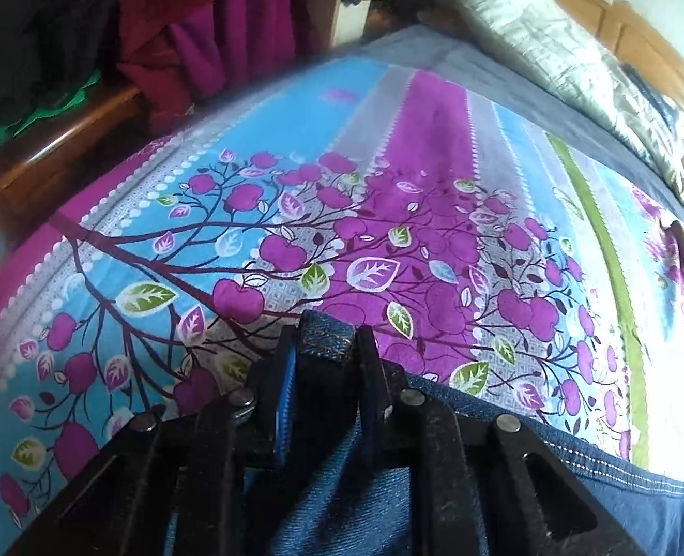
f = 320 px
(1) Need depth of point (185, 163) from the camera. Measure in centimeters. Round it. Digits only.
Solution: 17
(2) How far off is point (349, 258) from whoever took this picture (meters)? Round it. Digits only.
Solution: 0.15
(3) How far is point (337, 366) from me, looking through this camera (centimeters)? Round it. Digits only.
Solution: 11
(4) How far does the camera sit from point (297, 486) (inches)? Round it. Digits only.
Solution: 4
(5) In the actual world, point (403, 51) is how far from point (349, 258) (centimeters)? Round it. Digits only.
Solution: 50
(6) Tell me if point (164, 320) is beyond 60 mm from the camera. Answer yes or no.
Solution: Yes.
